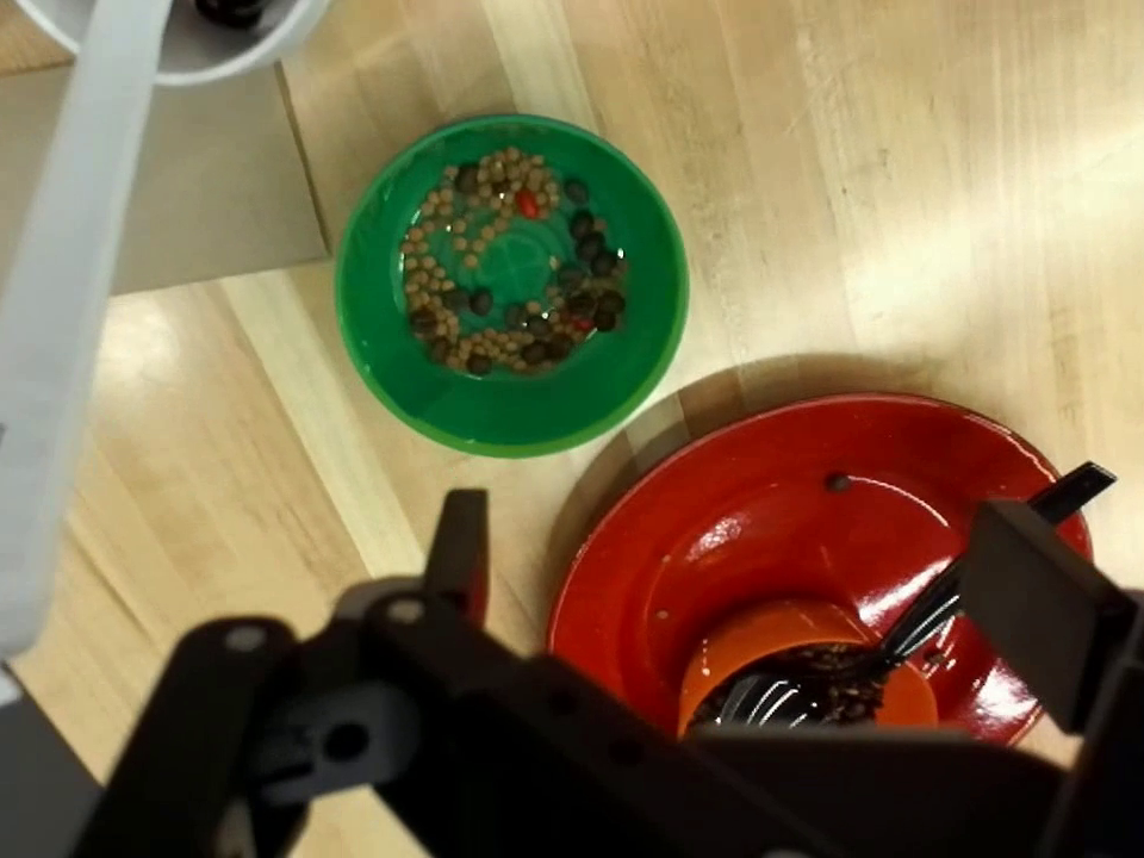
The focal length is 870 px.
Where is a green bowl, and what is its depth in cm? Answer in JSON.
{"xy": [510, 412], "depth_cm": 34.0}
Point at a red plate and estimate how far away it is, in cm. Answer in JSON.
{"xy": [759, 470], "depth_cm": 38.0}
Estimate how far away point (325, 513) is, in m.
0.388
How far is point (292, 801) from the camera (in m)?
0.110
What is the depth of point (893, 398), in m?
0.355
